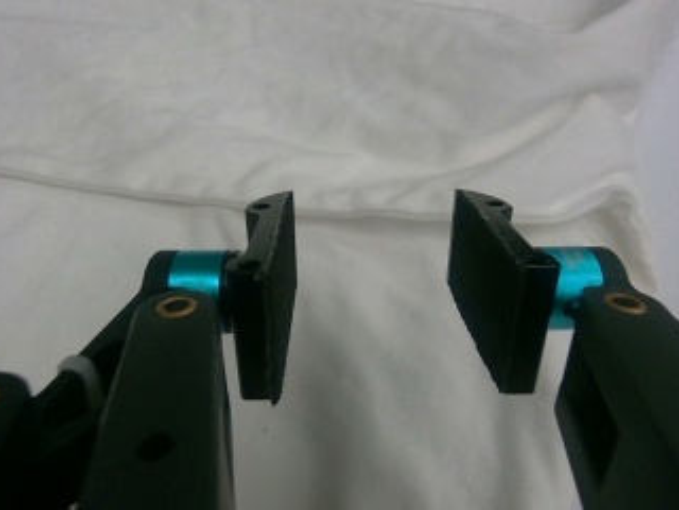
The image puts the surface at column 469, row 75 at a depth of 205 millimeters.
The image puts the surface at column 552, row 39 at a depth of 241 millimeters.
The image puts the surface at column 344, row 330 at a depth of 139 millimeters.
